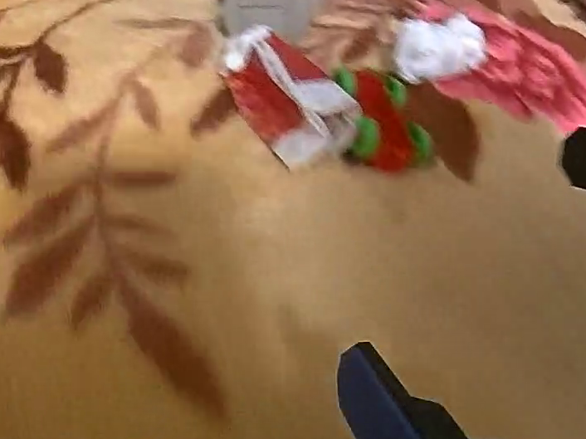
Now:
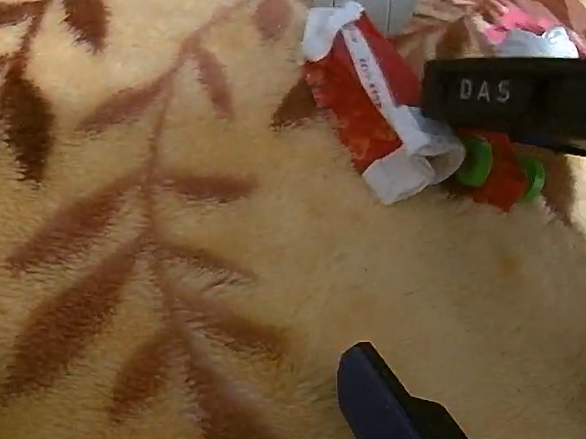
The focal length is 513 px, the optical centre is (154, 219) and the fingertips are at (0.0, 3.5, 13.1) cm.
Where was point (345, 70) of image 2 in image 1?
[261, 76]
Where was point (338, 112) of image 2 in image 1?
[253, 109]
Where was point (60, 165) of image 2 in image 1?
[35, 174]
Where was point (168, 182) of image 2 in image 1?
[113, 177]
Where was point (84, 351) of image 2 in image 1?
[55, 288]
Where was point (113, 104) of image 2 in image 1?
[71, 130]
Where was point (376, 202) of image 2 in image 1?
[280, 177]
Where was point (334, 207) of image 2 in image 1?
[246, 184]
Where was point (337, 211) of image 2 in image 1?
[248, 186]
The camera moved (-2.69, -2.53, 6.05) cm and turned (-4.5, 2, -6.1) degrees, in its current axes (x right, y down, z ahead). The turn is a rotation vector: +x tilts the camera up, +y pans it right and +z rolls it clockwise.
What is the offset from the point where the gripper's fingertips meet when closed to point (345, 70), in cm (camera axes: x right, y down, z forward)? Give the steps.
In image 1: (261, 76)
Lens distortion: too large to triangulate
Depth ≈ 17.6 cm
Right of the camera ≈ 7.1 cm
Down from the camera ≈ -5.6 cm
From the fingertips = (right, down, depth) - fingertips = (7.1, -5.6, 17.6) - (0.0, 3.5, 13.1) = (7.1, -9.1, 4.5) cm
Is that point where the fingertips would close? no
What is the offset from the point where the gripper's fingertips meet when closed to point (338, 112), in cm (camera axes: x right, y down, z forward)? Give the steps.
In image 1: (253, 109)
Lens distortion: too large to triangulate
Depth ≈ 17.9 cm
Right of the camera ≈ 6.8 cm
Down from the camera ≈ -4.0 cm
From the fingertips = (right, down, depth) - fingertips = (6.8, -4.0, 17.9) - (0.0, 3.5, 13.1) = (6.8, -7.5, 4.8) cm
Is that point where the fingertips would close? no
